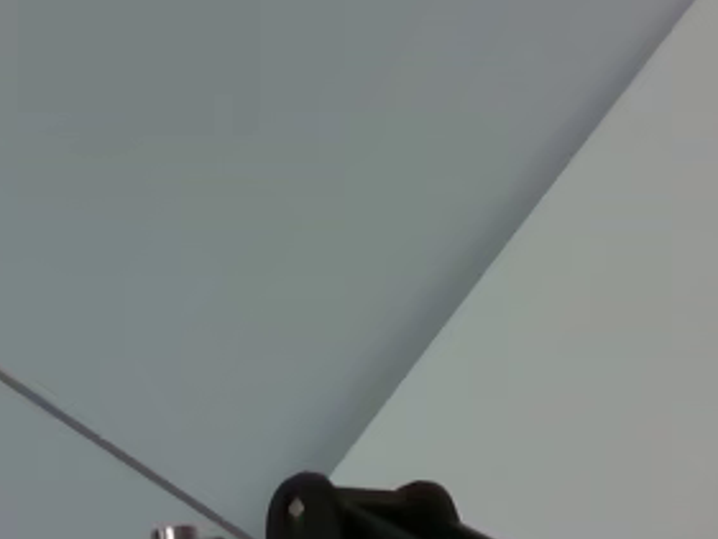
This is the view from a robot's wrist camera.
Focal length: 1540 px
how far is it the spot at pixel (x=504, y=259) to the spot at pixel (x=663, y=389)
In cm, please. 15.2 centimetres.
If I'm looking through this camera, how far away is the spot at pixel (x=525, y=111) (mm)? 728 millimetres.
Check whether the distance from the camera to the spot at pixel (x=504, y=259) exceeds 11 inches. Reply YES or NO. YES.
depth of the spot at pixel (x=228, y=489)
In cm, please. 72.1 centimetres.
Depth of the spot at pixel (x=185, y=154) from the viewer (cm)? 67.3 centimetres.
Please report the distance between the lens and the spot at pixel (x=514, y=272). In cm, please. 70.1 centimetres.
